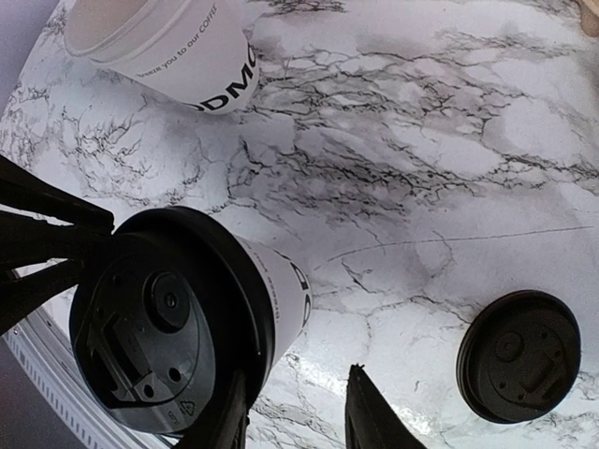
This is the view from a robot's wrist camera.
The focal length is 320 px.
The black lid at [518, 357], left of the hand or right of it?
Right
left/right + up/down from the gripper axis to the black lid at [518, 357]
13.1 cm to the right and 4.7 cm down
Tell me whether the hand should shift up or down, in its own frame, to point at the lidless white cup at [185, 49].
Up
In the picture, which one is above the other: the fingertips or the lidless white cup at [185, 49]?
The lidless white cup at [185, 49]
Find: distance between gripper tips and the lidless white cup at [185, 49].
16.3 cm
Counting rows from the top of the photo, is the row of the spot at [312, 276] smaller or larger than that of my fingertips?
Smaller
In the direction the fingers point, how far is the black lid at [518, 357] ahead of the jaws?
3.3 cm
